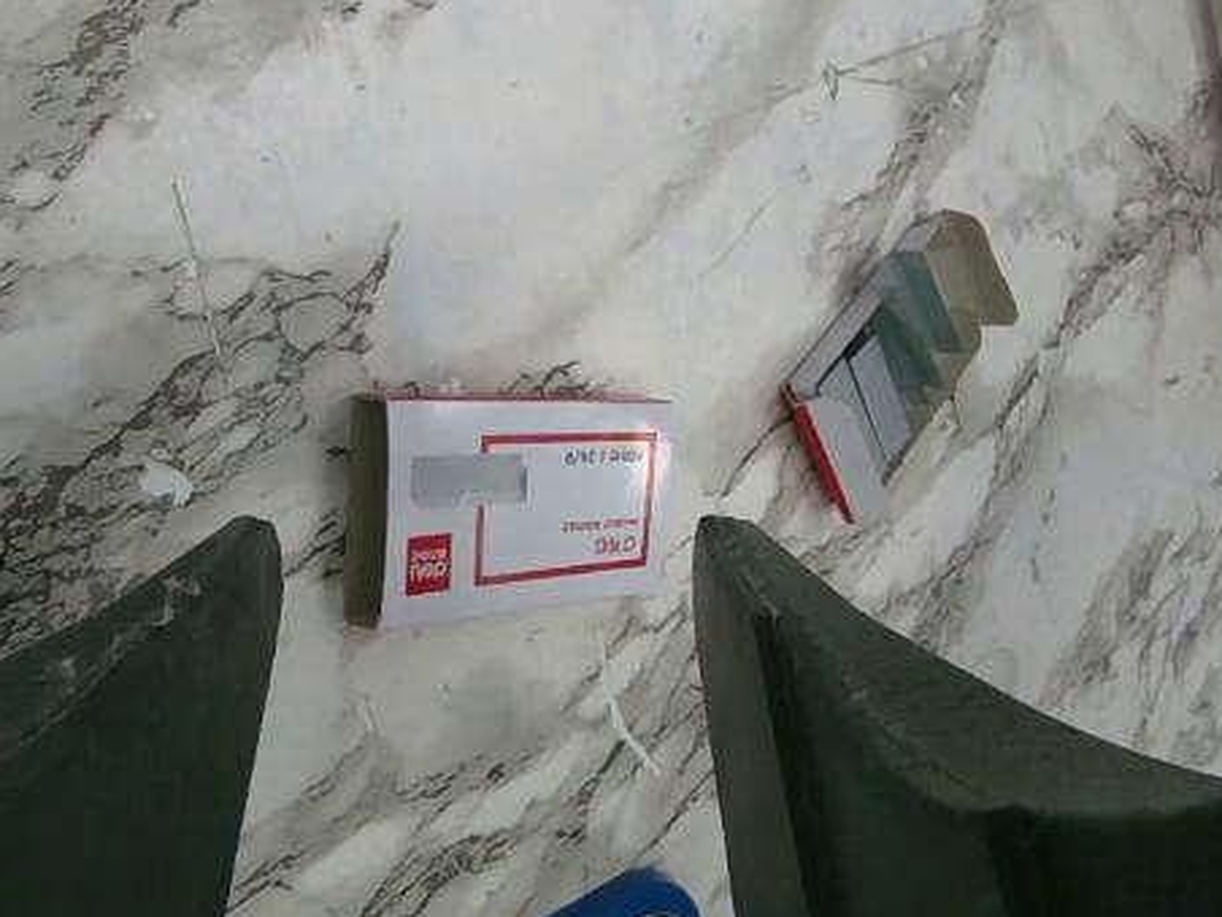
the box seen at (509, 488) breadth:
3.8 centimetres.
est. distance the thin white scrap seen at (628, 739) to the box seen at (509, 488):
7.4 centimetres.
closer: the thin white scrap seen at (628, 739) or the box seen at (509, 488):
The box.
